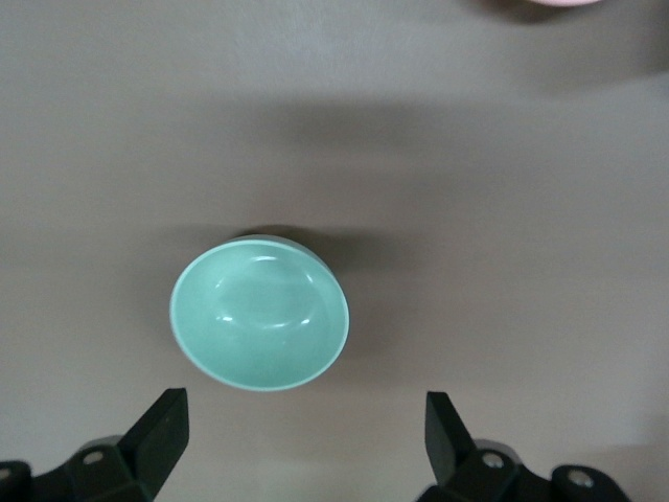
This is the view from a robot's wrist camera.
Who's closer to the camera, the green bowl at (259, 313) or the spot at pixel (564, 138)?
the spot at pixel (564, 138)
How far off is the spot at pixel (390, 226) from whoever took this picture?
~32.9 cm
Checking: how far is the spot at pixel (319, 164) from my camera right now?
~30.9 cm
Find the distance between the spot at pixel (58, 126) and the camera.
~29.8 cm
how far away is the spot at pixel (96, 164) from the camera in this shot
~30.9 cm
